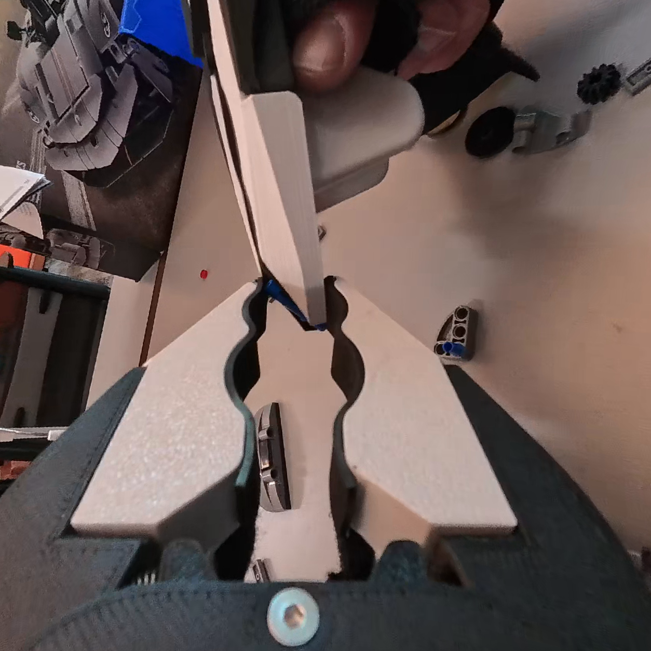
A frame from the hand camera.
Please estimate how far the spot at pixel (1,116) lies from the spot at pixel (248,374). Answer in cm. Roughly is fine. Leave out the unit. 42
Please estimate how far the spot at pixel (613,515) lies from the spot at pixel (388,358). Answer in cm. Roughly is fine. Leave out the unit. 11
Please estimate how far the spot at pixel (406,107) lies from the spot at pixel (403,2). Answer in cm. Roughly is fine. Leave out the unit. 3
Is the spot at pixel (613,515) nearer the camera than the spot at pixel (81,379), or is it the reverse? spot at pixel (613,515)
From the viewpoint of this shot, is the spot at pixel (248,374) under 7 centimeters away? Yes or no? no
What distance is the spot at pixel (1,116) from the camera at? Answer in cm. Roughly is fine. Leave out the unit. 35
